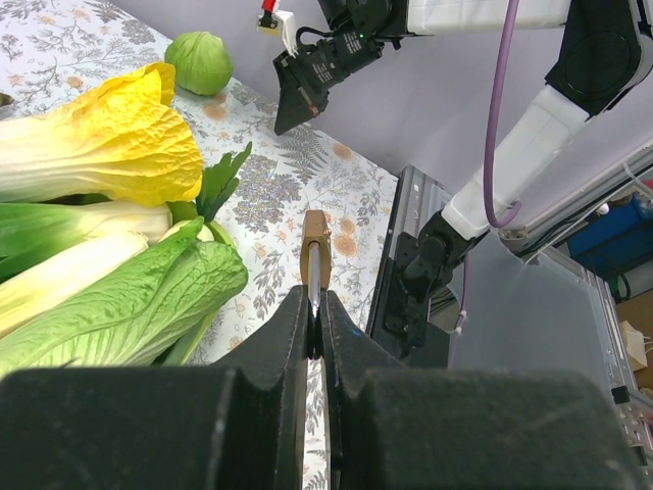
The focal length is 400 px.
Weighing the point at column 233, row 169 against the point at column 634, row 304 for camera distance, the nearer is the point at column 233, row 169.
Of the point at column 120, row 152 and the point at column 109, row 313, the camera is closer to the point at column 109, row 313.
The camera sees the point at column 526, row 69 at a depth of 63 centimetres.
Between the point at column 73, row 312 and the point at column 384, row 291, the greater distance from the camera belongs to the point at column 384, row 291.
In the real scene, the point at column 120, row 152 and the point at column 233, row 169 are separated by 11 centimetres, point to point.
